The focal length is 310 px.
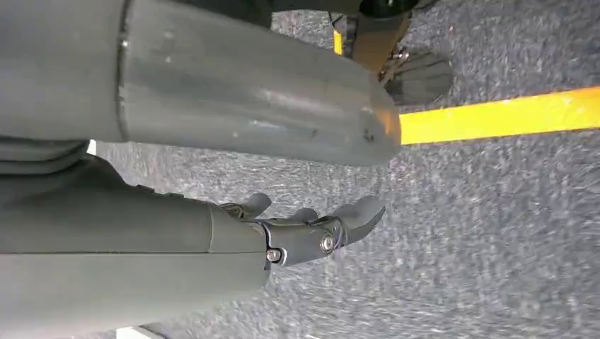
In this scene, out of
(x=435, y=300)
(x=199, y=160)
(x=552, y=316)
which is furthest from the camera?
(x=199, y=160)

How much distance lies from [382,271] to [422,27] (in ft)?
1.589

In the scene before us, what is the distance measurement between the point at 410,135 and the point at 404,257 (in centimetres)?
23.8

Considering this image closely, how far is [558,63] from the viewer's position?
18.54 inches

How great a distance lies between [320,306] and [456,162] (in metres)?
0.421

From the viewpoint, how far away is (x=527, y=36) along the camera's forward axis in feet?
1.612

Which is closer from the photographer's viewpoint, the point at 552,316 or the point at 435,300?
the point at 552,316

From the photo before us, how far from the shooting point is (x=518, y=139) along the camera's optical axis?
0.498 m

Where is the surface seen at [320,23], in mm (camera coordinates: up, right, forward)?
(345, 47, 709)

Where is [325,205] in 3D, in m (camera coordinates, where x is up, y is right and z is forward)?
(-0.075, 0.057, 0.688)

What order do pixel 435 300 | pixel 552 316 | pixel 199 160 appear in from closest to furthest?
1. pixel 552 316
2. pixel 435 300
3. pixel 199 160

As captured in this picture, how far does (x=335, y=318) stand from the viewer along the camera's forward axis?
0.667 metres

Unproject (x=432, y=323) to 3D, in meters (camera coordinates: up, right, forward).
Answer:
(-0.283, 0.245, 0.563)

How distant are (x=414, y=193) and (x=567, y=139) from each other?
9.59 inches

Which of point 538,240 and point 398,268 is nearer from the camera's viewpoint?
point 538,240

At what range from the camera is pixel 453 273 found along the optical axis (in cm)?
54.7

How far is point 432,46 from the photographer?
0.568 m

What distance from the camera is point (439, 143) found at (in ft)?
1.847

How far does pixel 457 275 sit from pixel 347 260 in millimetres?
213

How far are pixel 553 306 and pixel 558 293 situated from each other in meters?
0.022

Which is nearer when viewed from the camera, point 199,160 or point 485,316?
point 485,316

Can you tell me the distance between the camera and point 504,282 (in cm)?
50.6

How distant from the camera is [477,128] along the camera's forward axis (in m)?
0.528
